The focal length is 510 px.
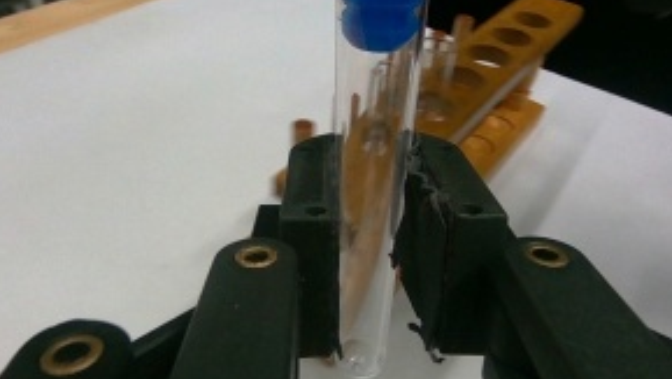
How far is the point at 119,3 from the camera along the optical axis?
0.48m

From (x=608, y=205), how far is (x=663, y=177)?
59 millimetres

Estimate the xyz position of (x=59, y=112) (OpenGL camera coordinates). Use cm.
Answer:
(-17.8, 4.9, -31.7)

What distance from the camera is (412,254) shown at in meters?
0.09

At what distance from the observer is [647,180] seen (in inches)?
12.86

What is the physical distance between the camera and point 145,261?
9.52 inches

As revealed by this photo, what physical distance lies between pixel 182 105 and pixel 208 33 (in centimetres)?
10.7

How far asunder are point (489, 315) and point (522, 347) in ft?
0.04

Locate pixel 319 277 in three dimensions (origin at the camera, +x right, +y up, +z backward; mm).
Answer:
(-3, -14, -81)

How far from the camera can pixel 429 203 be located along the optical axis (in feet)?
0.27

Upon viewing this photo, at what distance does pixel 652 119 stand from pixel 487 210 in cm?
37.5

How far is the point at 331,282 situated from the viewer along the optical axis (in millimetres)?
82

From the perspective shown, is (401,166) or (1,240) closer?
(401,166)

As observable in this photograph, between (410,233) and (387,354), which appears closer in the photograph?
(410,233)

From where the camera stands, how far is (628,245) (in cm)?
28.2

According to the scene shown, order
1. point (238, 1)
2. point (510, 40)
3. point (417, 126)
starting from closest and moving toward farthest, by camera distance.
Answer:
point (417, 126)
point (510, 40)
point (238, 1)

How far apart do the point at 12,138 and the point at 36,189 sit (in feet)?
0.17

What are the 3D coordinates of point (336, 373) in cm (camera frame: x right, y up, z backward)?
(0.0, -7.5, -21.2)

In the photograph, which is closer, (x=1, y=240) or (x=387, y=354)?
(x=387, y=354)

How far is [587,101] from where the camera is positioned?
391 millimetres

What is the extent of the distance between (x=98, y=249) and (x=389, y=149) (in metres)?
0.21

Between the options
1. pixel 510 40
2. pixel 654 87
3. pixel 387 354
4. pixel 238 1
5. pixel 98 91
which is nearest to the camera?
pixel 387 354

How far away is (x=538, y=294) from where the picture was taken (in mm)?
65
